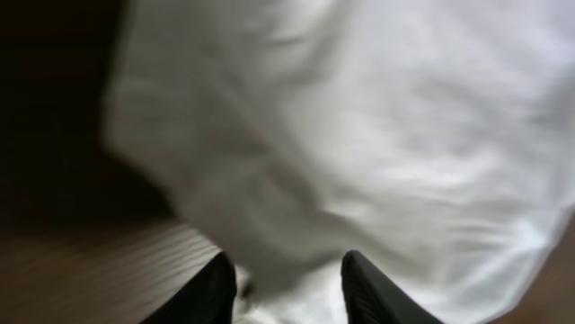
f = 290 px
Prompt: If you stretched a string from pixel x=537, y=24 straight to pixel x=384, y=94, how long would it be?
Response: I'd say 4.4 inches.

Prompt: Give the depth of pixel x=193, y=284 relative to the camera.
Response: 2.7 inches.

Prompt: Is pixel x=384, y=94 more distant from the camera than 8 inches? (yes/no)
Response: No.

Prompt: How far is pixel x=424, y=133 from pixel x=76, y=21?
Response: 5.9 inches or so.

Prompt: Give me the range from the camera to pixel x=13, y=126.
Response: Around 3.5 inches.

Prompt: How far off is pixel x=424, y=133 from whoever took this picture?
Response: Estimated at 5.8 inches.

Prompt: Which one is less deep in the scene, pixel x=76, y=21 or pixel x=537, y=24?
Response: Pixel x=76, y=21, by the look of it.

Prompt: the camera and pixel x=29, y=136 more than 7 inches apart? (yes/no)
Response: No.

